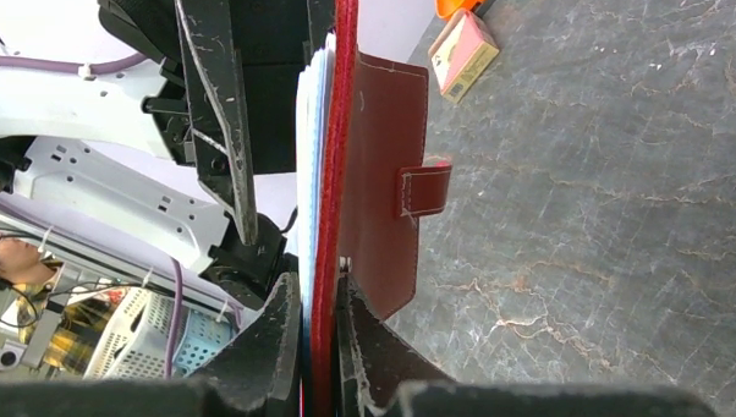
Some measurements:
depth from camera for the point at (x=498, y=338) 33.7cm.
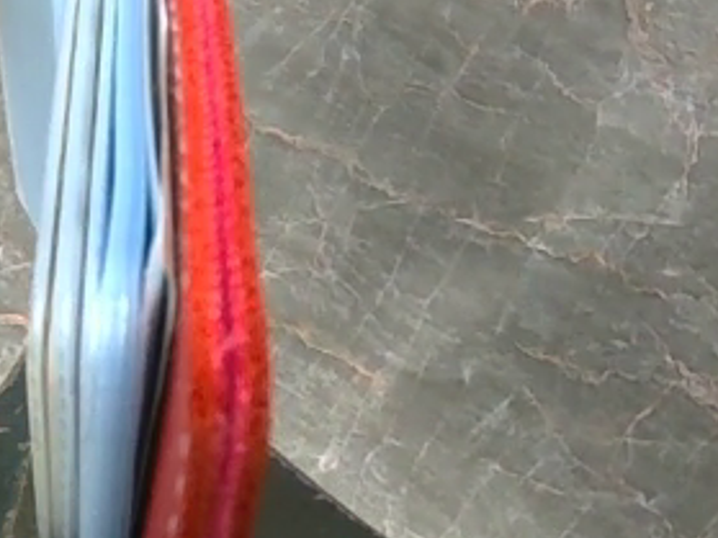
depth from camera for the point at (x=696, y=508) 25.8cm.
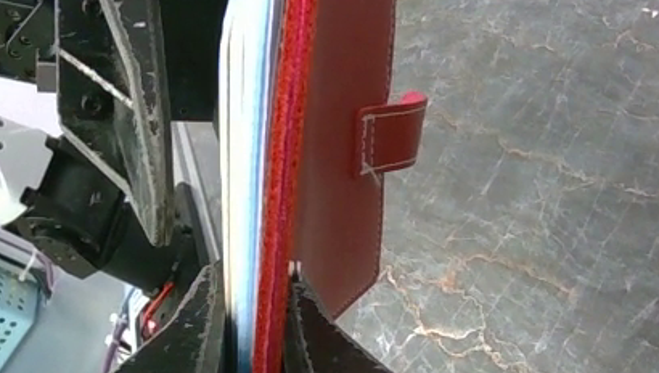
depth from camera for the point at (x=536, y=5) 39.3cm.
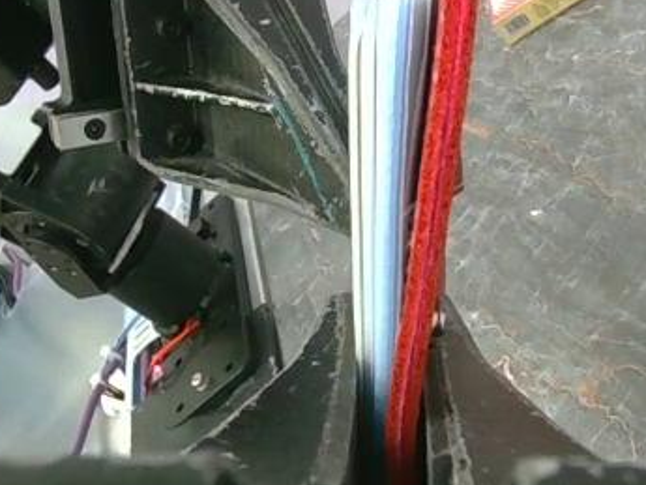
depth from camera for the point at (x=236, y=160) 20.4cm.
